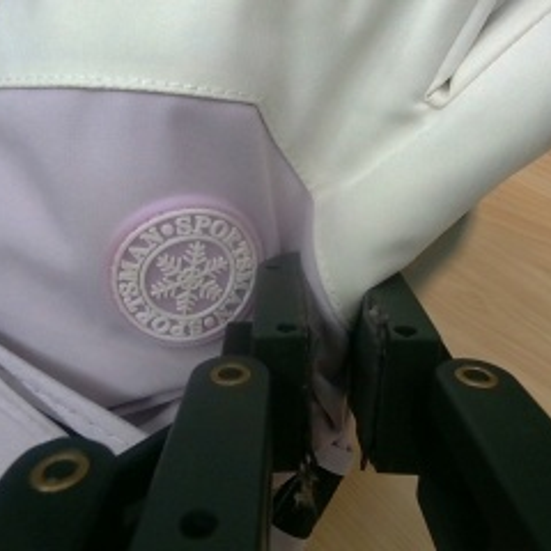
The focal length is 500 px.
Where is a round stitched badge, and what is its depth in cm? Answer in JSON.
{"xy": [182, 269], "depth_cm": 8.9}
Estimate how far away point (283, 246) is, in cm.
9.6
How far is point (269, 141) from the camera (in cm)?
8.7
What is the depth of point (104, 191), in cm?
8.2
